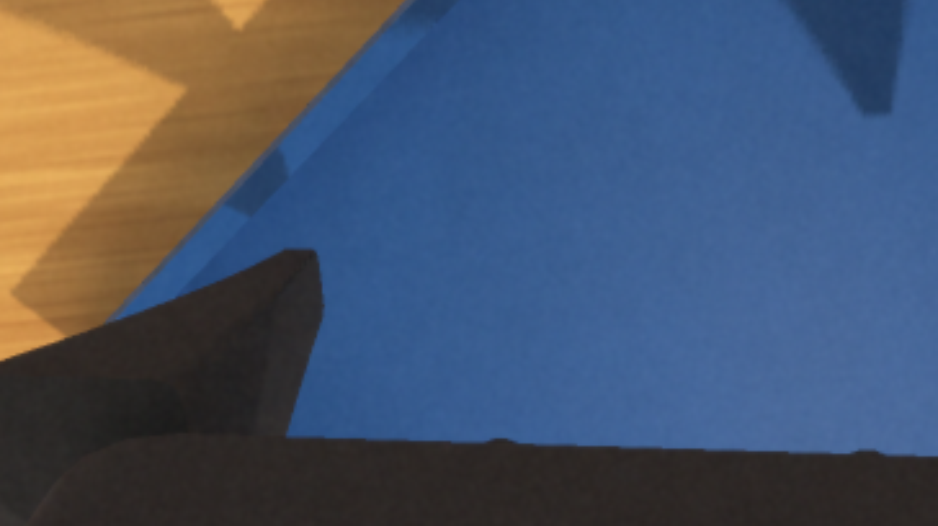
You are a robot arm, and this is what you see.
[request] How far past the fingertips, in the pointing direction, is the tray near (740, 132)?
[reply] About 2.8 centimetres along the axis.
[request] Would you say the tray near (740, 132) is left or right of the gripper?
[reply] Right.
